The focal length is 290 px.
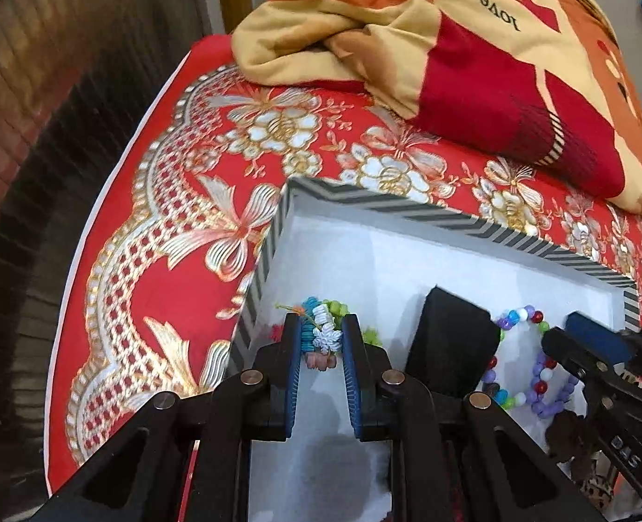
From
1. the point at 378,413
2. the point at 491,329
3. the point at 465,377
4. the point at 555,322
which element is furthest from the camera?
the point at 555,322

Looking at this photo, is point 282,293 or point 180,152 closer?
point 282,293

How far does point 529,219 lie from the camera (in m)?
0.192

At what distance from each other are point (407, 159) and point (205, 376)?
0.650ft

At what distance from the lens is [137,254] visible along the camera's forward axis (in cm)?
16.1

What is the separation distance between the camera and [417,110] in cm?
19.4

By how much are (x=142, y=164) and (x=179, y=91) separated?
3.55 inches

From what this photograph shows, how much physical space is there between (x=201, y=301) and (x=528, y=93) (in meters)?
0.316

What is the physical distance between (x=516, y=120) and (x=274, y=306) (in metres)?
0.232

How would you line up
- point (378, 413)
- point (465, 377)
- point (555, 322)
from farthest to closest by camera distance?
point (555, 322), point (465, 377), point (378, 413)

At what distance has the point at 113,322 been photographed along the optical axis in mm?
146

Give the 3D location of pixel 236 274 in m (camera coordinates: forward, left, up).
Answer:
(0.162, 0.049, -0.008)

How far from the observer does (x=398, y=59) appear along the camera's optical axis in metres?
0.177

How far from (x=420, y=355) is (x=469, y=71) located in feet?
0.774

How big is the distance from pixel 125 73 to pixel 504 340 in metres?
0.484

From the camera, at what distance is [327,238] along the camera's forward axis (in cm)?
16.9

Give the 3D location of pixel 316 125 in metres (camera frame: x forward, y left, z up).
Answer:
(0.203, 0.004, 0.104)

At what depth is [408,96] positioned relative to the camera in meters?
0.187

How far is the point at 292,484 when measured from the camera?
12.3cm

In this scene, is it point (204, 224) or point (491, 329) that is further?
point (204, 224)

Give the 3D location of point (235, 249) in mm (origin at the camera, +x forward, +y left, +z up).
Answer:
(167, 51, 7)

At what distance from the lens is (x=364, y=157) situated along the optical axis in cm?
19.5

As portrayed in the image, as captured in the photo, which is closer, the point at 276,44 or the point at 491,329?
the point at 491,329
